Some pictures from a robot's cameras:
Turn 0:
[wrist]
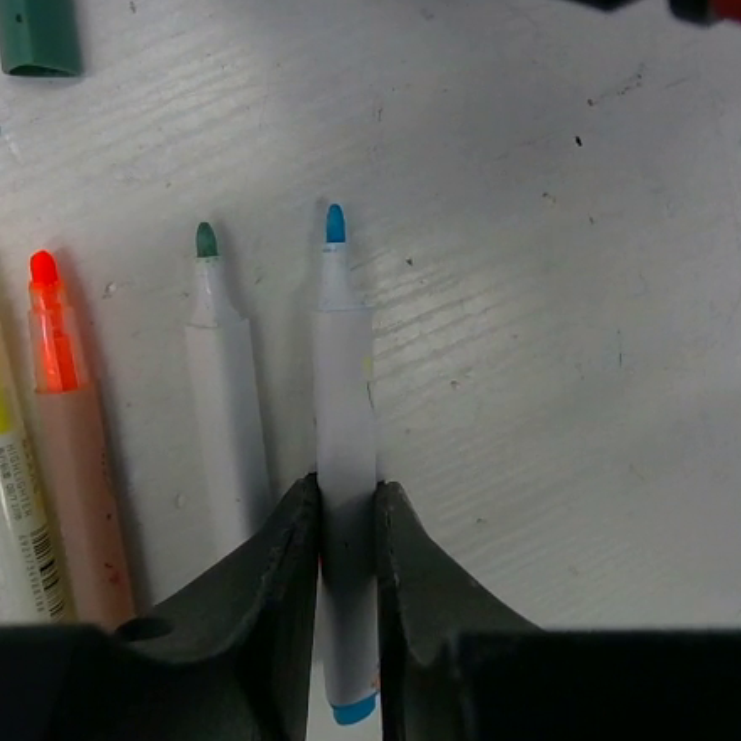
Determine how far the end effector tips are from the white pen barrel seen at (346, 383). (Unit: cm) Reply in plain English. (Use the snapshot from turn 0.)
About 3.6cm straight-line.
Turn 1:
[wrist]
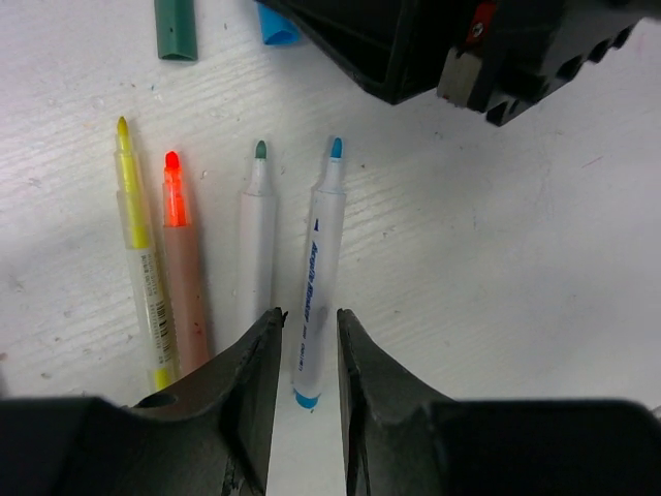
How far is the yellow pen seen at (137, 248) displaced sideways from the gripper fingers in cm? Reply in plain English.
Something like 6.3cm left.
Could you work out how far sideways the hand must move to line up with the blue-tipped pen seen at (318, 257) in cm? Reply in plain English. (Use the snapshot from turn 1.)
Roughly 0.1cm right.
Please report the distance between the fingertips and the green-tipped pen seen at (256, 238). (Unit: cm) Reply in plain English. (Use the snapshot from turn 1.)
About 3.8cm from the green-tipped pen seen at (256, 238).
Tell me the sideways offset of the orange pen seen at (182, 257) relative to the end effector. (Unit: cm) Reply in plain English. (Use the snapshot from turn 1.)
About 4.8cm left, I think.
